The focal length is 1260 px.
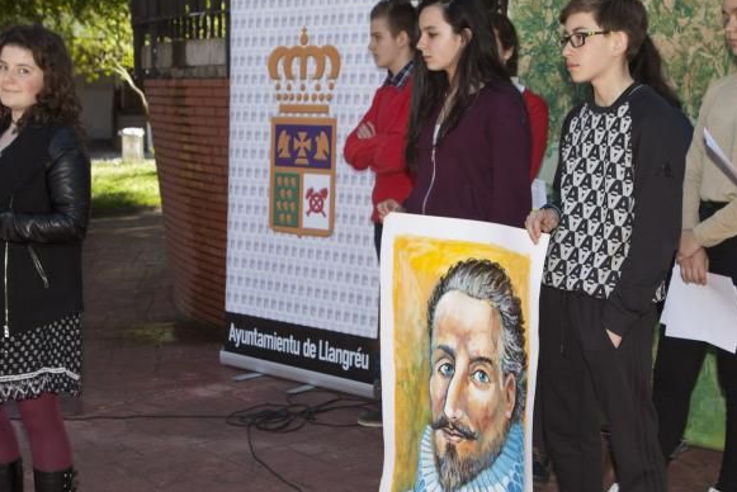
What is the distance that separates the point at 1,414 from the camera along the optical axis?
176 inches

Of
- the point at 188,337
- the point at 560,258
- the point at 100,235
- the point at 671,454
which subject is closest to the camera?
the point at 560,258

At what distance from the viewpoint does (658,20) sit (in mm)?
5572

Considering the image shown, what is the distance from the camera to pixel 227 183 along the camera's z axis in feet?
27.7

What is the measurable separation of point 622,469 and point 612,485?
1270 mm

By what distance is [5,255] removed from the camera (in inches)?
165

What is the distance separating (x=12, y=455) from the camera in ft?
14.8

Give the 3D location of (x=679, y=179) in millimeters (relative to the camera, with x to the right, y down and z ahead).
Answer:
(922, -198, 3714)

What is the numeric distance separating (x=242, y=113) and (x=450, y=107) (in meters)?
3.15

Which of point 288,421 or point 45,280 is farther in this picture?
point 288,421

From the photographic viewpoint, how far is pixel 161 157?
972cm

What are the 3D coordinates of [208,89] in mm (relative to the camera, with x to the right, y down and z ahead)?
(-1084, -1063, 8590)

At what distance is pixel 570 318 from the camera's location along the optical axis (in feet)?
13.2

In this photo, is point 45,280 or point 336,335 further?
point 336,335

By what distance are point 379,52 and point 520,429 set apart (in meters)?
2.35

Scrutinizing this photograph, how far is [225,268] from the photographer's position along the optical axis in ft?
28.8

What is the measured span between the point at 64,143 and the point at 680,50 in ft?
9.04

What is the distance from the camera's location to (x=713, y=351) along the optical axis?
5725 millimetres

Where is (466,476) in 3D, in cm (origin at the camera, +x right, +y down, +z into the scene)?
(33, 77, 422)

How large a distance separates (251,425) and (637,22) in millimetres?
3272

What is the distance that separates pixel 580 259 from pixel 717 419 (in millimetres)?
2186

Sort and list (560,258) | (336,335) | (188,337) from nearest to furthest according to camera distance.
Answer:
1. (560,258)
2. (336,335)
3. (188,337)

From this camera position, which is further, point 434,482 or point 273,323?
point 273,323
